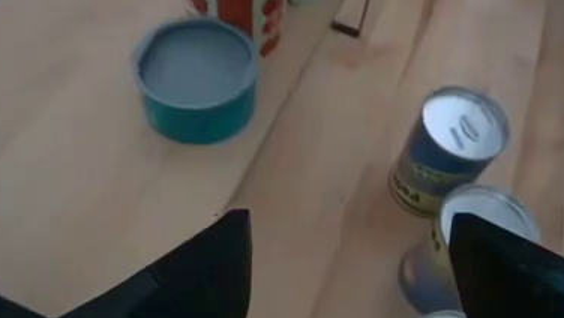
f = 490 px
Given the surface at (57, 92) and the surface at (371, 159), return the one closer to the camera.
The surface at (57, 92).
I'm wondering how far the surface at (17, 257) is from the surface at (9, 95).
0.097m.
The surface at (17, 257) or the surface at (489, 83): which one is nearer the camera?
The surface at (17, 257).
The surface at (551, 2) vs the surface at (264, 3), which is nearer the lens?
The surface at (264, 3).
